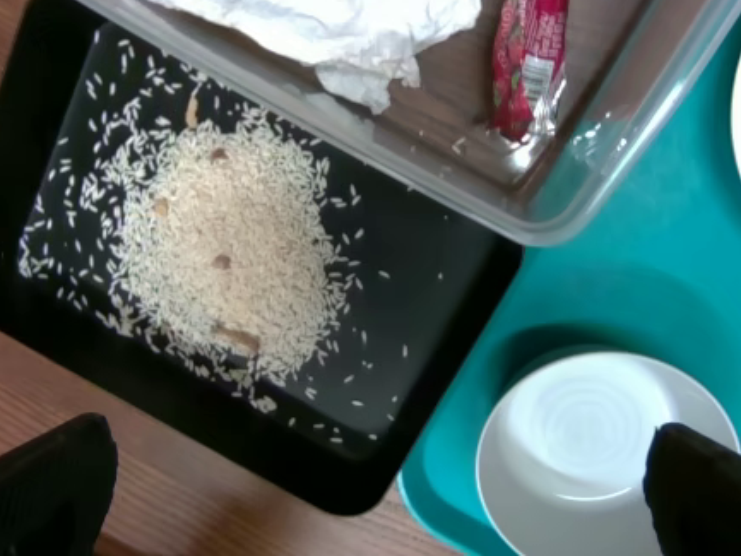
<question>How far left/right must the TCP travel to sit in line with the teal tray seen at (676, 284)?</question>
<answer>right by 0.152m</answer>
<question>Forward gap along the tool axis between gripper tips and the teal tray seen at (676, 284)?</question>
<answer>0.181m</answer>
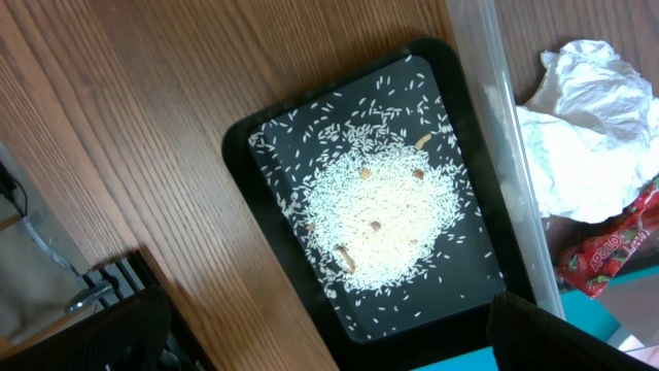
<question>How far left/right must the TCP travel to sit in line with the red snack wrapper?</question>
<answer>right by 0.219m</answer>
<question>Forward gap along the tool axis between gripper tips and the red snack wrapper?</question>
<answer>0.152m</answer>
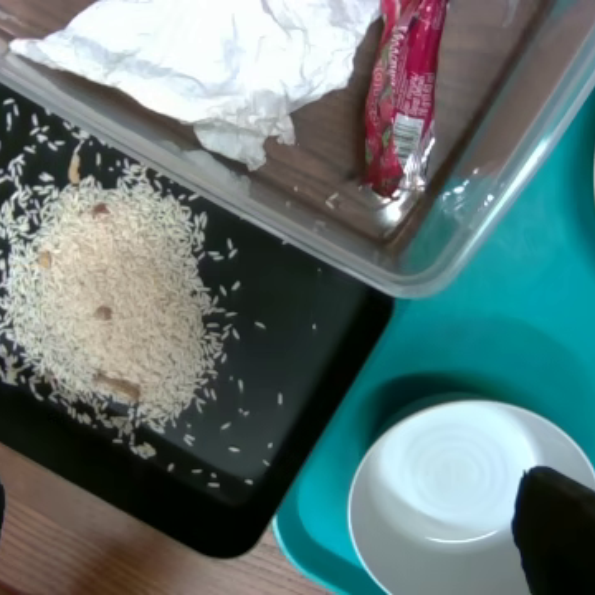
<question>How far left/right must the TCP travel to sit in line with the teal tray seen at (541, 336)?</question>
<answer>right by 0.150m</answer>
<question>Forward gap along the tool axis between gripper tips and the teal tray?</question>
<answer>0.181m</answer>
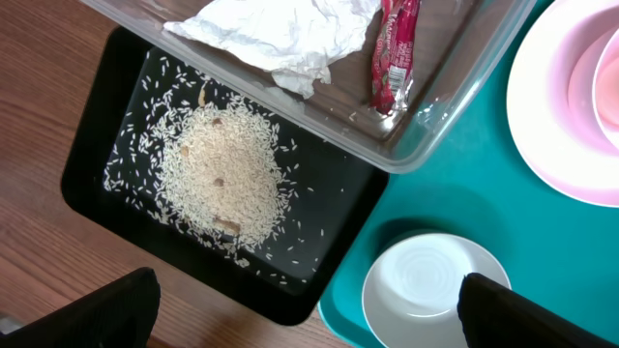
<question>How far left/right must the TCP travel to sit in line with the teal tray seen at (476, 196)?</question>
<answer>right by 0.152m</answer>
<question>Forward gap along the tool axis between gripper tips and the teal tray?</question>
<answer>0.180m</answer>
